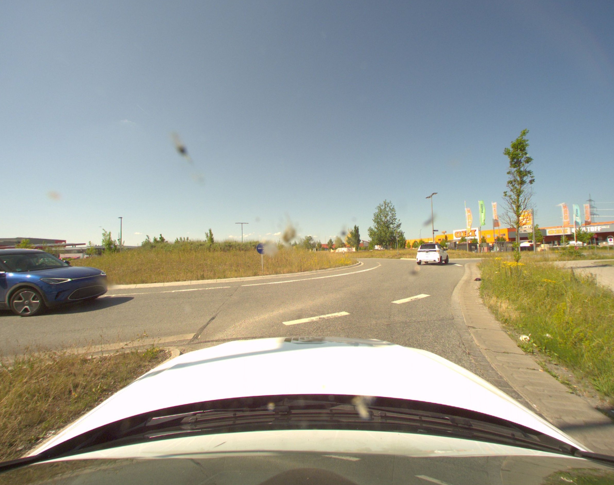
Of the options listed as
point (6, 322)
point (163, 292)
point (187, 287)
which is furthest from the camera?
point (187, 287)

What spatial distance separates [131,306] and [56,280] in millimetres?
1925

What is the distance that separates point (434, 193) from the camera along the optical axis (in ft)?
88.2

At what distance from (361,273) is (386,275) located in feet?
4.10

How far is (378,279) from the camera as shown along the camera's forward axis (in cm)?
1017

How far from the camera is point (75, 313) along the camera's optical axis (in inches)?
230

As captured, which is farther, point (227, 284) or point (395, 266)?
point (395, 266)

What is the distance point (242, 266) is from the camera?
45.3 ft

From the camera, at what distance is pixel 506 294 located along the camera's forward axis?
6390 mm

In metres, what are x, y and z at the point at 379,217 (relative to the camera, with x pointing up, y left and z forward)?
(5.22, -15.08, 52.59)

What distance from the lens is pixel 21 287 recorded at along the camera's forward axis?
5.72 metres

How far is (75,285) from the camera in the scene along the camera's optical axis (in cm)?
656

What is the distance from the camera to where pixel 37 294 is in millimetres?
5815

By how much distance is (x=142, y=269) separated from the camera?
42.5 feet

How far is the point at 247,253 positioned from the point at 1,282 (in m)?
11.6

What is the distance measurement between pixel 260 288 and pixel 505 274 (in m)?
7.47

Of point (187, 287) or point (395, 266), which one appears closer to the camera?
point (187, 287)

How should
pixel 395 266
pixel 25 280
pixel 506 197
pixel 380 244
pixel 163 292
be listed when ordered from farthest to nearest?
pixel 380 244
pixel 395 266
pixel 506 197
pixel 163 292
pixel 25 280

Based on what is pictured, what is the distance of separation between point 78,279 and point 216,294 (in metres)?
3.60

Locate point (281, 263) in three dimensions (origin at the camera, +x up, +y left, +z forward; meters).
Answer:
(-1.26, 1.54, 14.88)

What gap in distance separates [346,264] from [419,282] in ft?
24.5

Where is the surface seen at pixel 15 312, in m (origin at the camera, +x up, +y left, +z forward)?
(-1.63, 6.89, 5.75)

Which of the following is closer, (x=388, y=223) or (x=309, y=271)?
(x=309, y=271)
